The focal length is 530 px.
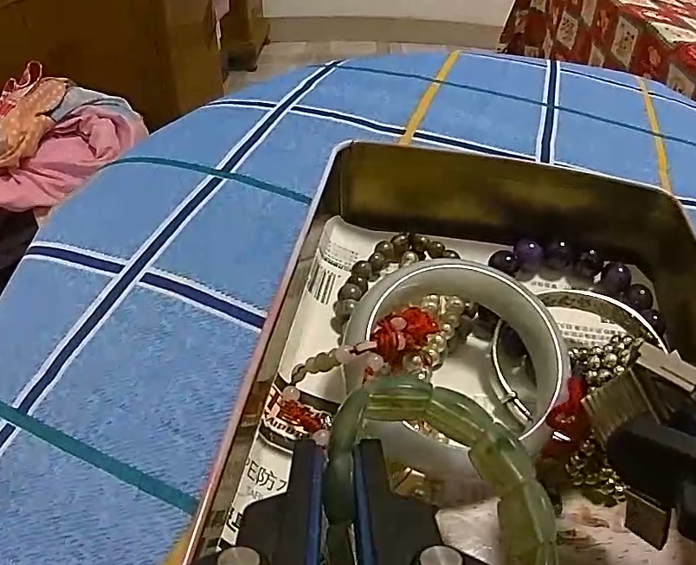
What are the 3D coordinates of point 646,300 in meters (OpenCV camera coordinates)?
(0.124, 0.006, 0.197)

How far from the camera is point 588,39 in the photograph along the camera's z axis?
34.97 inches

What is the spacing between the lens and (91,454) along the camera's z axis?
147 mm

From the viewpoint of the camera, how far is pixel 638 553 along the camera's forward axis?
131 mm

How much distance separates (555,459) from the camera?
142mm

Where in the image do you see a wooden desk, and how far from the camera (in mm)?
[101,0], 920 mm

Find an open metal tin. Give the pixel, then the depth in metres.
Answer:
(499, 182), 0.213 metres

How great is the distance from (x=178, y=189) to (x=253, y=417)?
0.150m

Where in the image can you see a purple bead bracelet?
(586,264)

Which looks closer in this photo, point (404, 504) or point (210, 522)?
point (404, 504)

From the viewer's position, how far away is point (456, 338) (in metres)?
0.186

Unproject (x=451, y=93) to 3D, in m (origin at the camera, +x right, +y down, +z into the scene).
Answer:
(0.070, -0.128, 0.339)

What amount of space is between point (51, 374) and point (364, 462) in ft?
0.418

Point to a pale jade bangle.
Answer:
(543,346)

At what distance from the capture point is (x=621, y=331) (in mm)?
188

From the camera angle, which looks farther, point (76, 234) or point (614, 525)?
point (76, 234)

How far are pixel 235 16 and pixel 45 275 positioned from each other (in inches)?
71.34

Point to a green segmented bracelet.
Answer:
(499, 459)

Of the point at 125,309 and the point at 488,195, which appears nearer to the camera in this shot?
the point at 125,309

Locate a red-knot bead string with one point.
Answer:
(404, 333)

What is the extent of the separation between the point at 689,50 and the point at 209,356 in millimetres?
738

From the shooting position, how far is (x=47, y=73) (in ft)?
3.368

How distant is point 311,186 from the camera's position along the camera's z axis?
25.8 cm
